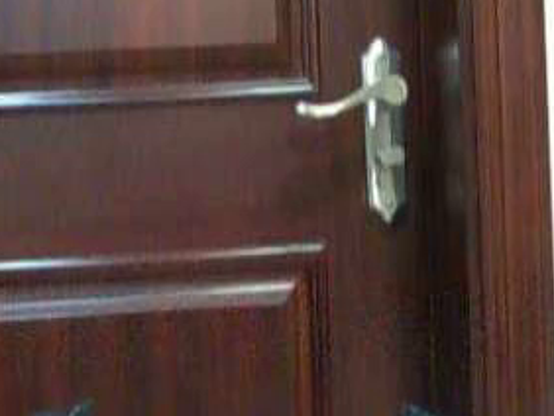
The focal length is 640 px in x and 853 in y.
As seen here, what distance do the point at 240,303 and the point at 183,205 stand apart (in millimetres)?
97

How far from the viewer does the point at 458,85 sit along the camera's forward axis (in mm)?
624

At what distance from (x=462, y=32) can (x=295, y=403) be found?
32.3cm

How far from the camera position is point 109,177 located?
646 millimetres

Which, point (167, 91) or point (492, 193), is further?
point (167, 91)

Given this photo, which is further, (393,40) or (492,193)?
(393,40)

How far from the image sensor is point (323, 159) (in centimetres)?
68.0

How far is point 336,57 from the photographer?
2.248ft

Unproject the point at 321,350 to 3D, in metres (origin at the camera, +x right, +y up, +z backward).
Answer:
(0.045, -0.112, -0.678)

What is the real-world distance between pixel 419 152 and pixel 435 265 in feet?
0.295

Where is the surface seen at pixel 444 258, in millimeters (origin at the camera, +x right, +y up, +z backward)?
(166, -37, -658)

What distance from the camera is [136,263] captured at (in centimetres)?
64.9

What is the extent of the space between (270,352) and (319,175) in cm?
14.8

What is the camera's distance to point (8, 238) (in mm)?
629

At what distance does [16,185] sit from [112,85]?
0.411 feet

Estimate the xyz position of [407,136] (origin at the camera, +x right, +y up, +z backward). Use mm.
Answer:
(134, 57, -682)

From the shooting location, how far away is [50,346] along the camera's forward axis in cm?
63.6

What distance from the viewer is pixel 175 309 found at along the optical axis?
65.6 centimetres

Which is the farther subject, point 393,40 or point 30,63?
point 393,40

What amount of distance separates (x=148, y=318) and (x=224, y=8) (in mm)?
256

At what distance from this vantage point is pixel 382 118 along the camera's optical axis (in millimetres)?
672
